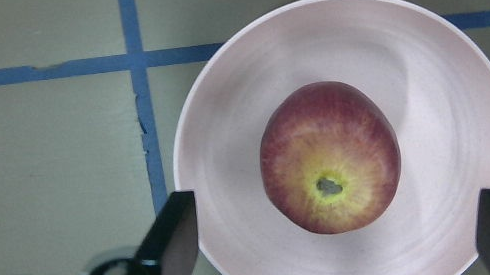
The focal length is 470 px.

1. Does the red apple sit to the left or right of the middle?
right
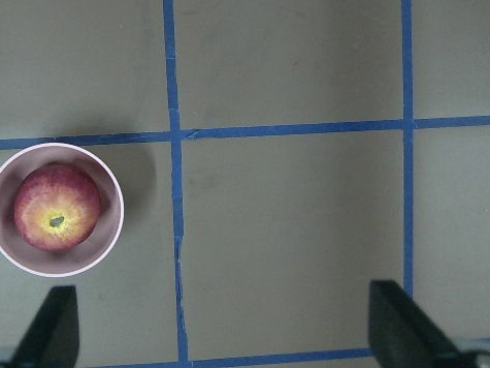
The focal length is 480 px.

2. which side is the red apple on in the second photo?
left
